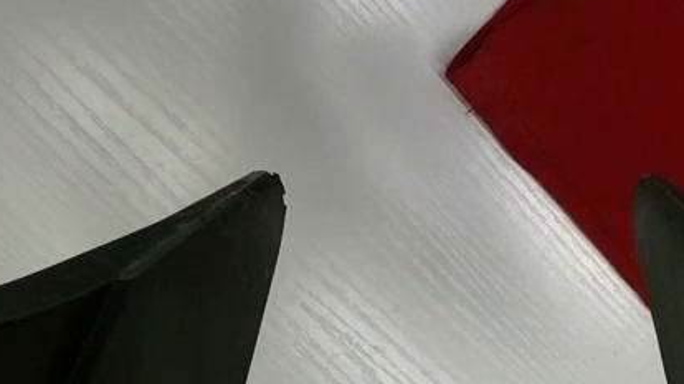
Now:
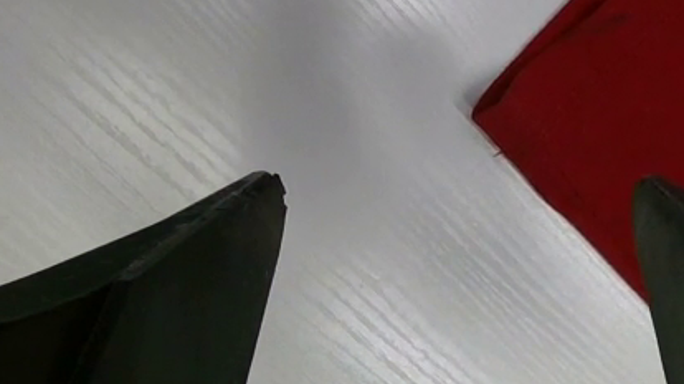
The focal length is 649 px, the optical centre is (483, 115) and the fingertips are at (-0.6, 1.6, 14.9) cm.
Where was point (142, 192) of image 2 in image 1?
[126, 191]
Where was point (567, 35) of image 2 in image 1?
[538, 0]
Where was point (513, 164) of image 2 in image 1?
[484, 122]
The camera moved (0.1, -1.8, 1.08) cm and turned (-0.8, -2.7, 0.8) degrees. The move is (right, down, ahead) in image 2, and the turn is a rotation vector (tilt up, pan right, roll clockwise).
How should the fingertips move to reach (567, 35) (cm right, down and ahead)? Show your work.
Same point in image 1: (538, 0)
Lens distortion: small
Corrected for the turn = (538, 0) rotated by (0.8, 2.7, -0.8) degrees = (567, -11)
Shift in y = -11 − 35 = -46 px
Pixels from centre = -11 − 115 = -126 px
Depth = (focal length × move down − pixels from centre × move ahead) / shift = (649 × (-1.8) − (-126) × 1.08) / (-46) = (-1168.2 − (-136.08)) / (-46) = -1032.12 / (-46) = 22.4 cm
Right of the camera = (x − centre x) × depth / focal length = (567 − 483) × 22.4 / 649 = 2.9 cm
Down from the camera = (y − centre y) × depth / focal length = (35 − 115) × 22.4 / 649 = -2.8 cm
Offset = (right, down, depth) − fingertips = (2.9, -2.8, 22.4) − (-0.6, 1.6, 14.9) = (3.5, -4.4, 7.5) cm
Would the fingertips close on that exact spot? no
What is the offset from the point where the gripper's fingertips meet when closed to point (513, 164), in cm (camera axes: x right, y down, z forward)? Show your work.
Same point in image 1: (484, 122)
Lens distortion: small
Corrected for the turn = (484, 122) rotated by (0.8, 2.7, -0.8) degrees = (515, 113)
Shift in y = 113 − 164 = -51 px
Pixels from centre = 113 − 115 = -2 px
Depth = (focal length × move down − pixels from centre × move ahead) / shift = (649 × (-1.8) − (-2) × 1.08) / (-51) = (-1168.2 − (-2.16)) / (-51) = -1166.04 / (-51) = 22.9 cm
Right of the camera = (x − centre x) × depth / focal length = (513 − 483) × 22.9 / 649 = 1.1 cm
Down from the camera = (y − centre y) × depth / focal length = (164 − 115) × 22.9 / 649 = 1.7 cm
Offset = (right, down, depth) − fingertips = (1.1, 1.7, 22.9) − (-0.6, 1.6, 14.9) = (1.7, 0.1, 8.0) cm
Would the fingertips close on that exact spot? no
